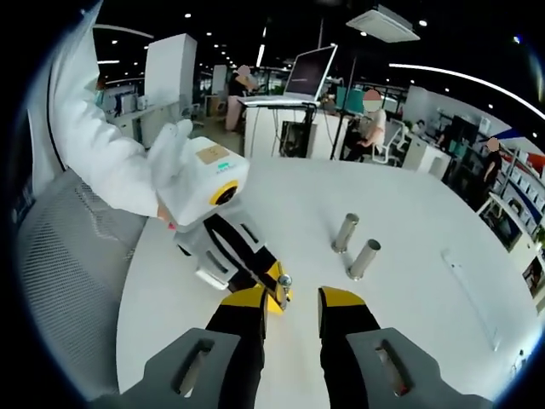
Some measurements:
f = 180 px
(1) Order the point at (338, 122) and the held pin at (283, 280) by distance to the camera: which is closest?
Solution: held pin at (283, 280)
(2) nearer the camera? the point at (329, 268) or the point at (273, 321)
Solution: point at (273, 321)
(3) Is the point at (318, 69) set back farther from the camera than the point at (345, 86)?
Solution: nope
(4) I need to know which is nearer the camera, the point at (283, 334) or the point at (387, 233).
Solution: point at (283, 334)
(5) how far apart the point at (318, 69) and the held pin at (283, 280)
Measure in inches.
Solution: 27.2
